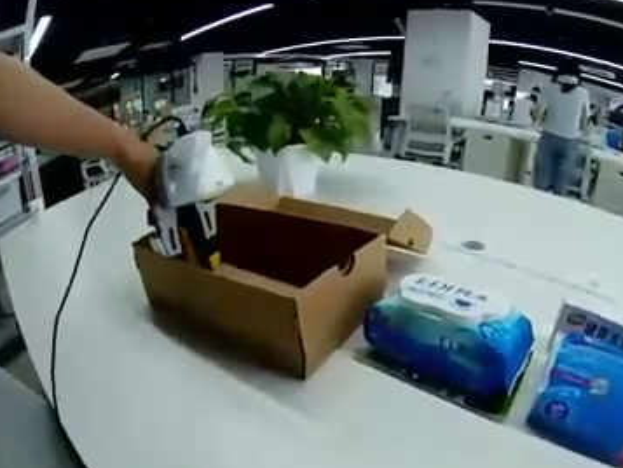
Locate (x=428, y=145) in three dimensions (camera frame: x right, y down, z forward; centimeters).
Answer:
(104.9, -87.0, 331.5)

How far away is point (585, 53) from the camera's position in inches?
172.54

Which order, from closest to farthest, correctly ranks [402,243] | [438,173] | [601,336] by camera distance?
[601,336], [402,243], [438,173]

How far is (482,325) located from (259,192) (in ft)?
1.526

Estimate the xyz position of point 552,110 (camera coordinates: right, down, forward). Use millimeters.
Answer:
(1670, -1036, 2225)

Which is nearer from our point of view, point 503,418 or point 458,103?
point 503,418

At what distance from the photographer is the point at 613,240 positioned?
24.65 inches

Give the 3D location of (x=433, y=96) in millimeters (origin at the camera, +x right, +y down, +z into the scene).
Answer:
(1698, -2167, 5150)

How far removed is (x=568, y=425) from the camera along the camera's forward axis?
0.688ft

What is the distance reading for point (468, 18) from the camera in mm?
4572

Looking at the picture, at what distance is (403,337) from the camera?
0.312 m

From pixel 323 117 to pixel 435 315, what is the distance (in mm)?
601

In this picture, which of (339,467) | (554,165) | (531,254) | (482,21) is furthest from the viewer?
(482,21)

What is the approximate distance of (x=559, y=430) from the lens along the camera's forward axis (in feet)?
0.705

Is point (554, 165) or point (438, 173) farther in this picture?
point (554, 165)

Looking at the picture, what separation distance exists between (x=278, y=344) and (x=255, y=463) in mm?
110

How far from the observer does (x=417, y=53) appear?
5140 millimetres

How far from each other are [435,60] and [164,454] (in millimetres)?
5899

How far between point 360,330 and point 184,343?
0.656 feet

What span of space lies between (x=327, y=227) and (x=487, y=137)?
3031 mm

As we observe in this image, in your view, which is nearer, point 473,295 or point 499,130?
point 473,295

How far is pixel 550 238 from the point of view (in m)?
0.612

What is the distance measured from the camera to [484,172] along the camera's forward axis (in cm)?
302.8
